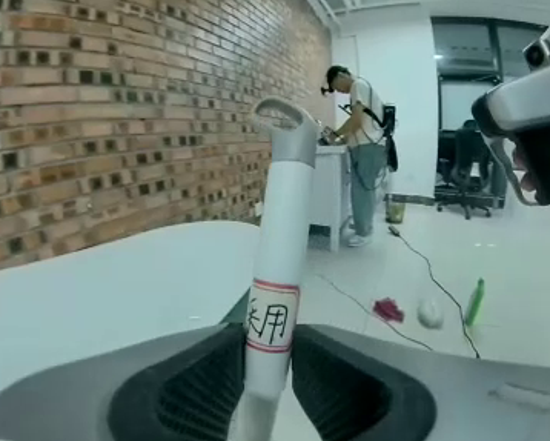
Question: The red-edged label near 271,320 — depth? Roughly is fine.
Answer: about 0.1 metres

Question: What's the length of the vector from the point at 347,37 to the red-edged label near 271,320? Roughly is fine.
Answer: about 3.7 metres

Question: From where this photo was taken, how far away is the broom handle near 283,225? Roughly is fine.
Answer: about 0.1 metres

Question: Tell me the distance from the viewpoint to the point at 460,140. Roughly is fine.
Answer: about 2.2 metres

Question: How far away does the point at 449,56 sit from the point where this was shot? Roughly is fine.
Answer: about 2.3 metres

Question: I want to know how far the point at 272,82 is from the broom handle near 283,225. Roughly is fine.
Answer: about 1.8 metres

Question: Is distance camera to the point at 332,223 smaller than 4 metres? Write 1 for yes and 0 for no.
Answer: 1

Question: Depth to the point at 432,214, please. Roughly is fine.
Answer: about 2.5 metres

